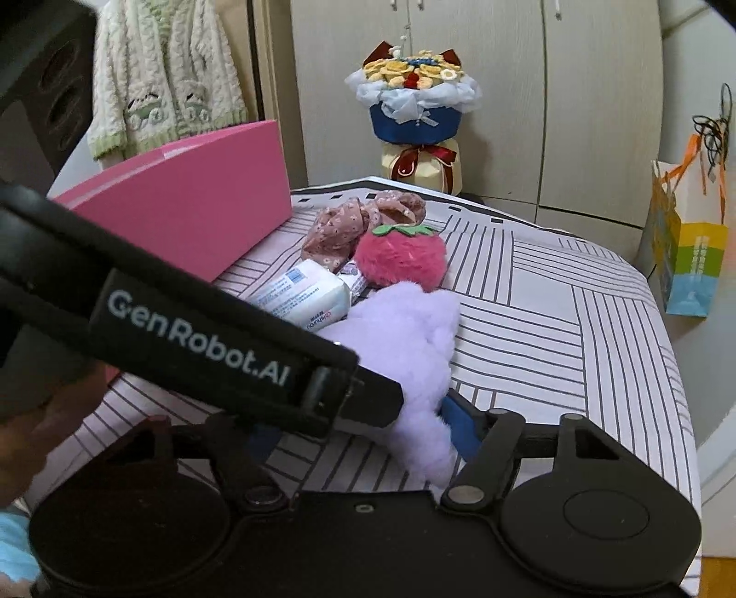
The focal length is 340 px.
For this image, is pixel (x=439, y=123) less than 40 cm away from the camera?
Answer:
No
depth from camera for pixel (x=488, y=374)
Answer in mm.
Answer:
177 mm
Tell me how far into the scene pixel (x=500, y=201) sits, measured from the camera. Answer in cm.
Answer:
85.6 cm
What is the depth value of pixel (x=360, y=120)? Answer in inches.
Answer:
33.6 in
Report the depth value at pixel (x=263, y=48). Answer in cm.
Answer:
87.3 cm
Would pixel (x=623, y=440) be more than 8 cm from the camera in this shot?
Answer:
Yes
